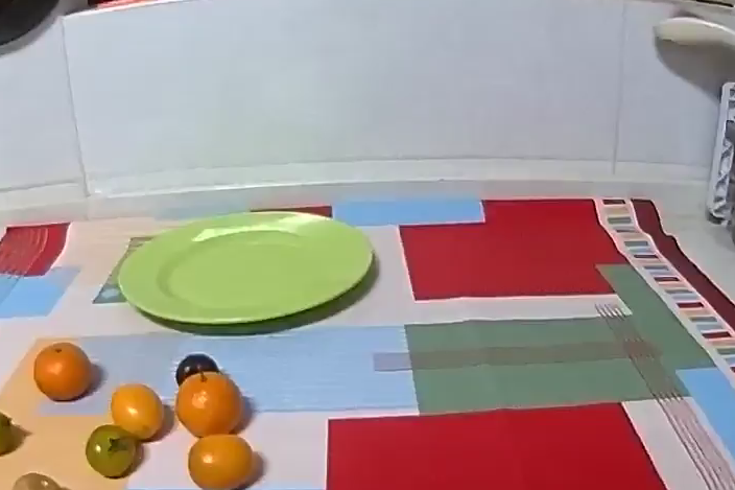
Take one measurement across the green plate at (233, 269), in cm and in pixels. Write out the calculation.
Actual span ≈ 21.8 cm
Opposite edges: (117, 280), (371, 257)
Apparent span = √((371 − 117)² + (280 − 257)²) = 255 px
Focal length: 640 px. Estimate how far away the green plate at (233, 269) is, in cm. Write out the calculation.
Depth = focal length × actual span ÷ apparent span = 640 × 21.8 ÷ 255 = 54.7 cm
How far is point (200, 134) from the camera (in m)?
0.639
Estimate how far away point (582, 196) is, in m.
0.650
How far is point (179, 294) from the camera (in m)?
0.524
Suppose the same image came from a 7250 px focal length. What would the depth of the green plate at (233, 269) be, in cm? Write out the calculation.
Depth = focal length × actual span ÷ apparent span = 7250 × 21.8 ÷ 255 = 619.8 cm
